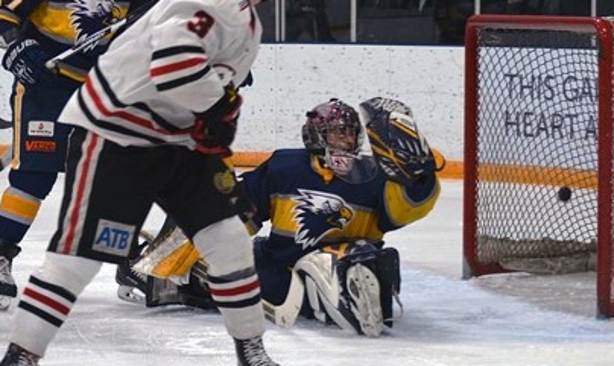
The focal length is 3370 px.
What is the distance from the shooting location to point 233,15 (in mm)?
6943

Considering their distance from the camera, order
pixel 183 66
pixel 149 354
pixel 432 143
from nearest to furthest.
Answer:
pixel 183 66 < pixel 149 354 < pixel 432 143

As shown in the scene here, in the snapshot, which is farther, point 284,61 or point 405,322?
point 284,61

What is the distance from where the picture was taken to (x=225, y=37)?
275 inches

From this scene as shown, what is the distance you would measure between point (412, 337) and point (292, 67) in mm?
9310

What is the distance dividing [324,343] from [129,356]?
0.57 m

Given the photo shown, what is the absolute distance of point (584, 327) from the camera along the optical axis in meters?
9.24

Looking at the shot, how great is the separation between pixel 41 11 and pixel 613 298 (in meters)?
1.84

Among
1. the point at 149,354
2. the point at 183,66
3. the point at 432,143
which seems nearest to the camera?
the point at 183,66

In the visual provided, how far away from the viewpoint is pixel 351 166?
9.17 meters

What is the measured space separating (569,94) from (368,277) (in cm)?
420

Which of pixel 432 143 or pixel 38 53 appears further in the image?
pixel 432 143

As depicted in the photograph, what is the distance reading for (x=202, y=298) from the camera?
9607 mm

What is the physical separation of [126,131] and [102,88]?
10 cm

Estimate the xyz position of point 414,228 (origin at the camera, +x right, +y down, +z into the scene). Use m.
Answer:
(0.43, 0.18, 13.49)

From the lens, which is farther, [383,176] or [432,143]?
[432,143]

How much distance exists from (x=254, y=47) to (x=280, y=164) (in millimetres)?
2128

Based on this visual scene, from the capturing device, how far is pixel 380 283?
8.89 m

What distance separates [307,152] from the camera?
931 centimetres

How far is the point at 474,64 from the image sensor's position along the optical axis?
1113 centimetres

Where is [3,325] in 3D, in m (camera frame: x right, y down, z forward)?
(-0.84, 0.39, 9.27)

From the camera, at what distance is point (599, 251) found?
30.8 feet

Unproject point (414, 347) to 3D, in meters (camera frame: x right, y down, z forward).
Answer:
(0.28, 0.42, 8.70)
